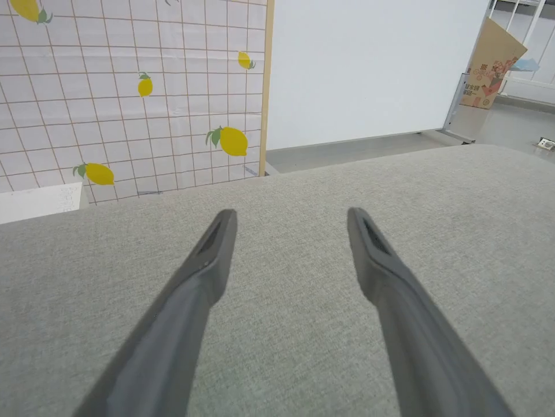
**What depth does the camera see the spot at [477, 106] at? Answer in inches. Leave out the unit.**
84.2

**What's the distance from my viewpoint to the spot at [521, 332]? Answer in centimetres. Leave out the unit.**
16.8

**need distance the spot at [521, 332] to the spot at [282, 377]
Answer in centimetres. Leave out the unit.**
14.8

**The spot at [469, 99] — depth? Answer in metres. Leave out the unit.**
2.124

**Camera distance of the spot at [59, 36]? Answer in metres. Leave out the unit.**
0.468

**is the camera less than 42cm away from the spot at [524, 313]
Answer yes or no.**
yes

